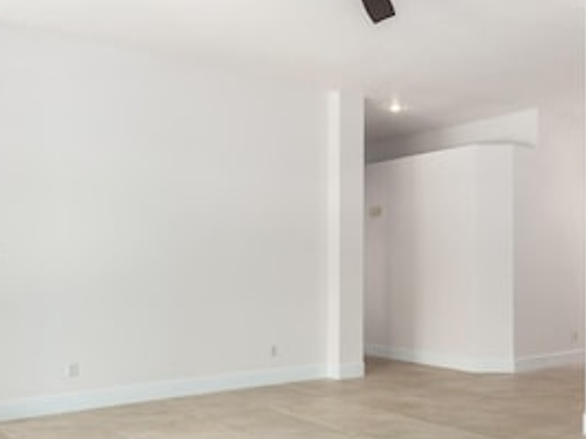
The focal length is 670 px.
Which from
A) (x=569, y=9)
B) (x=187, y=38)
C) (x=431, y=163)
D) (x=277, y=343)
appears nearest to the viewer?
(x=569, y=9)

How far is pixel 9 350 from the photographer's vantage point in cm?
574

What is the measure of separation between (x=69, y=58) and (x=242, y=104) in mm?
1551

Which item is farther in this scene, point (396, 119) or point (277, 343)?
point (396, 119)

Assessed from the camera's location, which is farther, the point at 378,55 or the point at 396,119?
the point at 396,119

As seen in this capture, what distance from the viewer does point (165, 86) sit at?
647 cm

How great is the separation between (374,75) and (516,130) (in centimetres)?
233

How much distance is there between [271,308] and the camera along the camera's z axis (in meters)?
6.94

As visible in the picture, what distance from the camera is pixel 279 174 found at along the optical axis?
7.06 meters

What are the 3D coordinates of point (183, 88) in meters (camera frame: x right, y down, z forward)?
(-0.94, -1.17, 6.56)

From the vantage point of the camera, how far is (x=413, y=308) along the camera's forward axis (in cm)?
841

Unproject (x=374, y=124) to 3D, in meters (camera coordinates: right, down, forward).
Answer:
(1.11, -1.25, 8.93)

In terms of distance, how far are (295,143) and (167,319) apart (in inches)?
86.2

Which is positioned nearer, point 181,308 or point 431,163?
point 181,308

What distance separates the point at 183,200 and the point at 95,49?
143cm

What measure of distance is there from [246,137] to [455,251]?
2780 mm

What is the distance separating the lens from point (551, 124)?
7823 mm

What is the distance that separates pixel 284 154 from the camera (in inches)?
279

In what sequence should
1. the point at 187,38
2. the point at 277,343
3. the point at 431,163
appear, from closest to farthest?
the point at 187,38
the point at 277,343
the point at 431,163

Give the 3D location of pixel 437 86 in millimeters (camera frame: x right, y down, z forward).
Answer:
(1519, -1374, 6908)

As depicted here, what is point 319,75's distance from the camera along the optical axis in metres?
6.74

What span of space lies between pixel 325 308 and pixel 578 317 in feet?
10.9

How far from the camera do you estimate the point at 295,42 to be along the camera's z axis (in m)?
5.73
